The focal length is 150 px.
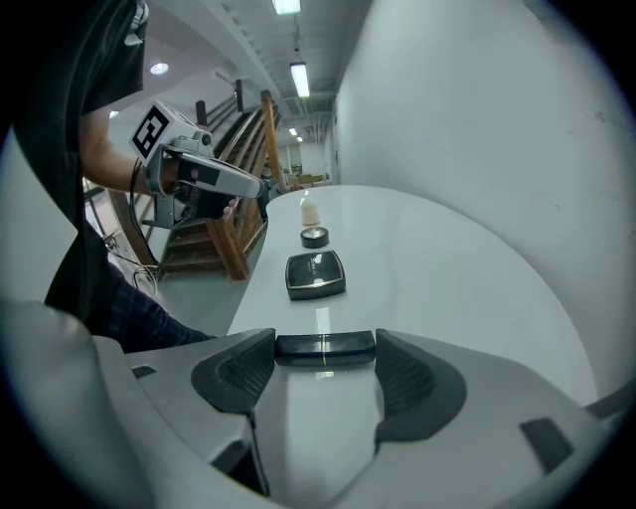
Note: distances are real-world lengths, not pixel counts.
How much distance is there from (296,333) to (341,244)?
166mm

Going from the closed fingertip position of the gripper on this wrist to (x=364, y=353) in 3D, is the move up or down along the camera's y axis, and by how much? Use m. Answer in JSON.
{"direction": "down", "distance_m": 0.025}

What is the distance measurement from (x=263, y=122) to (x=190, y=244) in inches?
93.90

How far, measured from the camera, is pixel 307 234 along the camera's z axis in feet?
0.85

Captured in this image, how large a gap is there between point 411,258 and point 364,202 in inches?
12.66

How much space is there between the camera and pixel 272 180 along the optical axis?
2.33 m

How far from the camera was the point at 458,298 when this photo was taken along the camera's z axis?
5.39 inches

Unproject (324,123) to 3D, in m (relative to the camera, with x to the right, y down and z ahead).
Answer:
(0.024, -3.831, 3.473)

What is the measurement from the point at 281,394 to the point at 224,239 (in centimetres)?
132.9

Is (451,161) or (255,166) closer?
(451,161)

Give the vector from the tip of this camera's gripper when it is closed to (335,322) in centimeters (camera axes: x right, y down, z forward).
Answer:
(1.8, 0.9, 3.1)

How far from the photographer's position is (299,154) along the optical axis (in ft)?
12.78

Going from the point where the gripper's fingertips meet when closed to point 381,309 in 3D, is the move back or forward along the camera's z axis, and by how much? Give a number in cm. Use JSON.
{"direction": "forward", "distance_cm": 3.7}

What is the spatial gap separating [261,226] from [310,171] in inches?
112.57

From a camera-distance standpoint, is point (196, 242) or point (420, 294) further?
point (196, 242)

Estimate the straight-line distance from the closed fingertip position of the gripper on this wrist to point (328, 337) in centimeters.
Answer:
1.6

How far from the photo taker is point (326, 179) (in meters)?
4.13

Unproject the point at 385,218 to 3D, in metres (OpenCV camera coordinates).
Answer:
(0.147, -0.095, 0.340)

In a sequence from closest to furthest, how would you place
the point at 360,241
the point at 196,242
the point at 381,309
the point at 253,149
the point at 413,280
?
the point at 381,309 → the point at 413,280 → the point at 360,241 → the point at 196,242 → the point at 253,149

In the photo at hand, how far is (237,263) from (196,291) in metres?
0.64

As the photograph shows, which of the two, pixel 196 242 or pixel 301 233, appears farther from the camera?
pixel 196 242

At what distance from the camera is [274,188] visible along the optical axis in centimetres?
237.2

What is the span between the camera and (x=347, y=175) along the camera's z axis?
216.5 centimetres

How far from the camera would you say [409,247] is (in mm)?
231

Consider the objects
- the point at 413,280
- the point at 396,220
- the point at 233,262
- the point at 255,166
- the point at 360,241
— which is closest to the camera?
the point at 413,280

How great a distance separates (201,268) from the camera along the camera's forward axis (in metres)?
1.51

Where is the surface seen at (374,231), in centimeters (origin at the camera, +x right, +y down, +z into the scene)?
(9.9, -5.2, 28.6)
